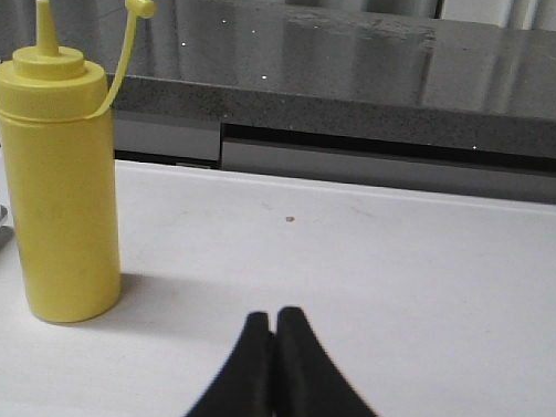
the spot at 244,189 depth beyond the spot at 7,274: 16 centimetres
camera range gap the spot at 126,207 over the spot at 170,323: 13 centimetres
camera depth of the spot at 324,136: 59 centimetres
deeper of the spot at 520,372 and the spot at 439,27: the spot at 439,27
